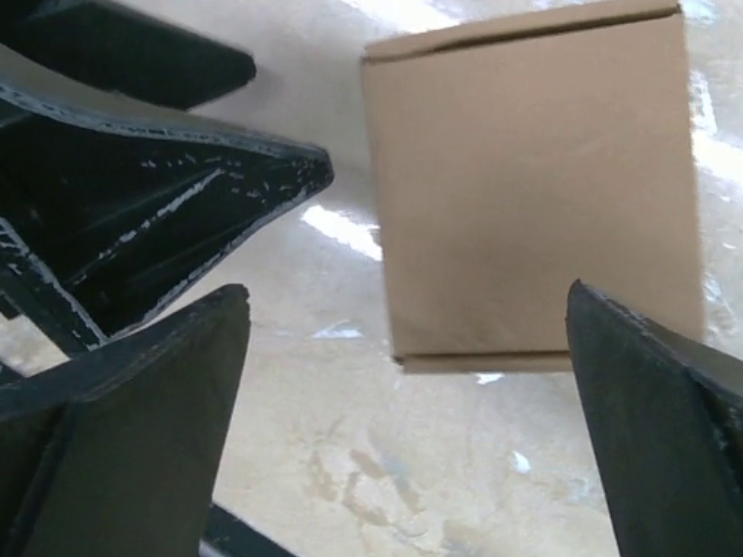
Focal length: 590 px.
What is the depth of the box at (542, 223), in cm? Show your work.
Actual size ≈ 11.3 cm
Edges: (518, 16), (559, 369)
Size in pixels = √((559 − 518)² + (369 − 16)²) = 355 px
Depth = focal length × actual size ÷ size in pixels = 590 × 11.3 ÷ 355 = 18.8 cm
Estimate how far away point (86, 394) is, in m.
0.079
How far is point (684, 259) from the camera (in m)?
0.177
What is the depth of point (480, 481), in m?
0.266
